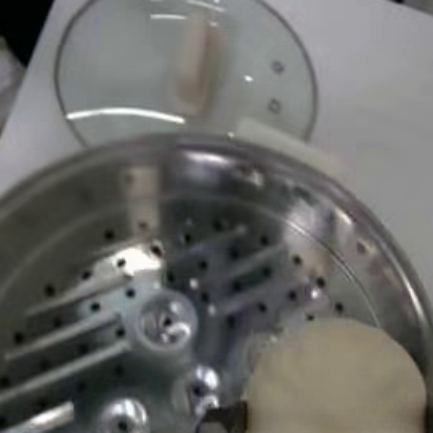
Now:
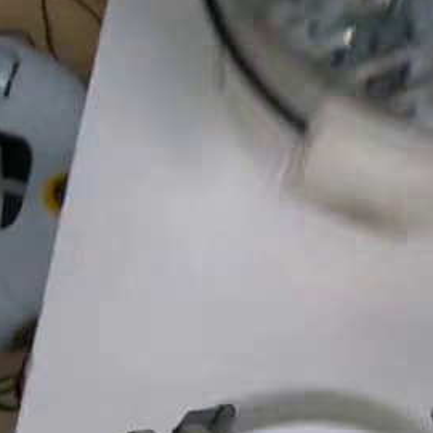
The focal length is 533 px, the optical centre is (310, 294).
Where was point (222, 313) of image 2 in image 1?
out of view
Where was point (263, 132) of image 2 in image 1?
out of view
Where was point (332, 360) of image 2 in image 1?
out of view
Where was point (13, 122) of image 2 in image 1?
out of view
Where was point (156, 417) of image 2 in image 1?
out of view
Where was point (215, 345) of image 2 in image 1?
out of view
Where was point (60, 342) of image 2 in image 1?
out of view
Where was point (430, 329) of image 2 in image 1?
out of view
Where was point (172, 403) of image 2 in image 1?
out of view
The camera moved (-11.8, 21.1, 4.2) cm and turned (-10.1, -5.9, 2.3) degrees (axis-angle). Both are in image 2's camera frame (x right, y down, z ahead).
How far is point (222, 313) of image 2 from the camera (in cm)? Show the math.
Match in image 1: out of view, so can't triangulate
Estimated depth: about 43.3 cm
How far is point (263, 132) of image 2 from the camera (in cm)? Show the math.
Match in image 1: out of view, so can't triangulate
Estimated depth: about 45.8 cm
